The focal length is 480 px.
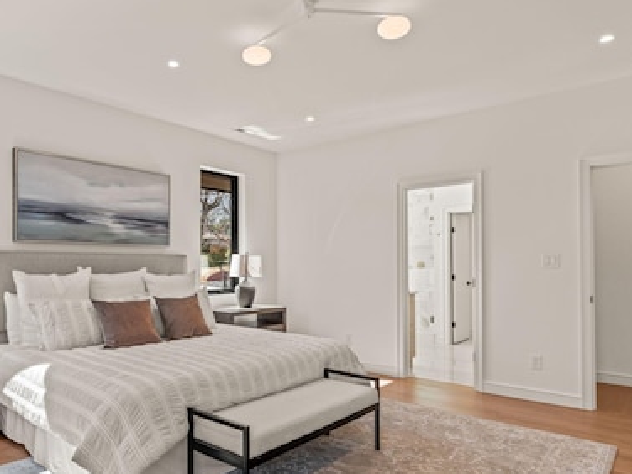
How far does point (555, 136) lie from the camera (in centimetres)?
426

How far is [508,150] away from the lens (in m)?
4.49

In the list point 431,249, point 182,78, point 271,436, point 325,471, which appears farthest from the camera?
point 431,249

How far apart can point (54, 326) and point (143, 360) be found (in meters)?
0.87

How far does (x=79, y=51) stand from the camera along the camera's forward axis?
10.9ft

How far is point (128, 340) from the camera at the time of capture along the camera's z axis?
3.27m

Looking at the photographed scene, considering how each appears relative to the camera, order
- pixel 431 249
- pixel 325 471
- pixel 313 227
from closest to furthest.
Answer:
pixel 325 471, pixel 313 227, pixel 431 249

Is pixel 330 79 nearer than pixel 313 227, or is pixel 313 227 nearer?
pixel 330 79

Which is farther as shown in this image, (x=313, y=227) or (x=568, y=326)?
(x=313, y=227)

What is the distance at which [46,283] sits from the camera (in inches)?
138

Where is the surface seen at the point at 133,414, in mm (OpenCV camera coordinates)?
(-863, 839, 2169)

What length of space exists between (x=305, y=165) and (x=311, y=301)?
1674 millimetres

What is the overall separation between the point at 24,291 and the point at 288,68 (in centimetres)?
257

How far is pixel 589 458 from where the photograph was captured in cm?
294

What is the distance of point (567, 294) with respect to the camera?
162 inches

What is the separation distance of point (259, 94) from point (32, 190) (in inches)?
80.3

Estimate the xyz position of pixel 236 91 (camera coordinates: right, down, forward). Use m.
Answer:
(-0.69, -1.23, 4.11)

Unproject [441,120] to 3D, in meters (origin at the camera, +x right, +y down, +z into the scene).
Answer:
(1.23, -1.15, 4.90)

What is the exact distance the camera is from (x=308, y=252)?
5.84 metres

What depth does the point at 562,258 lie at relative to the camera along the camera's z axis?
4167 mm

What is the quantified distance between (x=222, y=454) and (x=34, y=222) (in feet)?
8.90

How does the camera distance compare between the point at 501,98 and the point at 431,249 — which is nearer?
the point at 501,98

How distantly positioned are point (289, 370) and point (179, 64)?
2.35 metres
